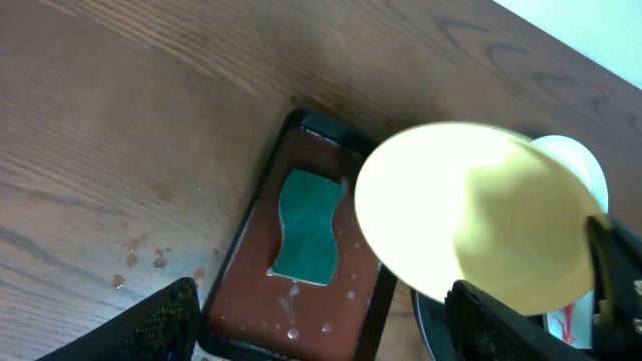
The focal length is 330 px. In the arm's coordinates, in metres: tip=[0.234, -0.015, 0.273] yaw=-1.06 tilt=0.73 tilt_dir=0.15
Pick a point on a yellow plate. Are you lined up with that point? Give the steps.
Yellow plate: pixel (473, 207)
Where the gripper would land if lowered straight down: (243, 264)
Offset right in the image ≈ 0.160 m
Offset up in the image ≈ 0.049 m
Image right, in the arm's axes = (cos(yaw), sin(yaw)) = (cos(-1.06), sin(-1.06)) = (0.489, -0.872)
Image up, in the arm's axes = (-sin(yaw), cos(yaw)) = (0.872, 0.489)
Move = offset right × image right + offset up × image up = 0.160 × (0.489, -0.872) + 0.049 × (0.872, 0.489) = (0.121, -0.116) m
New position = tip + move = (0.234, -0.015) + (0.121, -0.116) = (0.355, -0.131) m
Distance to move = √(0.121² + (-0.116)²) = 0.168 m
Lined up (within 0.02 m)? 0.168 ≥ 0.02, so no
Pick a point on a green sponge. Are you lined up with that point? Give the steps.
Green sponge: pixel (311, 195)
Where the gripper would land if lowered straight down: (243, 264)
Offset right in the image ≈ 0.068 m
Offset up in the image ≈ 0.076 m
Image right, in the arm's axes = (cos(yaw), sin(yaw)) = (cos(-1.06), sin(-1.06)) = (0.489, -0.872)
Image up, in the arm's axes = (-sin(yaw), cos(yaw)) = (0.872, 0.489)
Move = offset right × image right + offset up × image up = 0.068 × (0.489, -0.872) + 0.076 × (0.872, 0.489) = (0.100, -0.022) m
New position = tip + move = (0.234, -0.015) + (0.100, -0.022) = (0.334, -0.037) m
Distance to move = √(0.100² + (-0.022)²) = 0.102 m
Lined up (within 0.02 m)? 0.102 ≥ 0.02, so no
